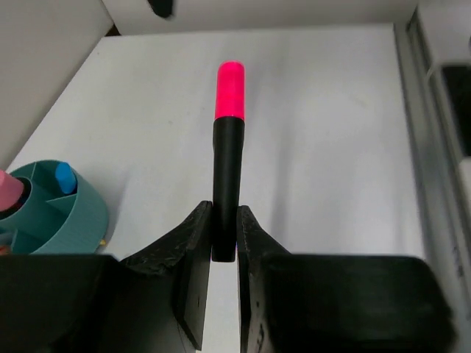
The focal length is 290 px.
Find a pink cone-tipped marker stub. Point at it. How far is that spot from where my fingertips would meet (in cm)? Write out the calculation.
Where the fingertips would meet: pixel (223, 211), depth: about 14.9 cm
Pink cone-tipped marker stub: pixel (231, 73), depth: about 15.5 cm
Ahead = object depth - fingertip depth = 15.5 - 14.9 = 0.6 cm
Right of the fingertips: about 0.4 cm
Down from the fingertips: about -7.3 cm
Total distance = sqrt(ahead^2 + right^2 + down^2) = sqrt(0.6^2 + 0.4^2 + (-7.3)^2) = 7.3 cm
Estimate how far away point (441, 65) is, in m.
0.495
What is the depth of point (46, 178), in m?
0.411
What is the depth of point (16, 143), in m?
0.573
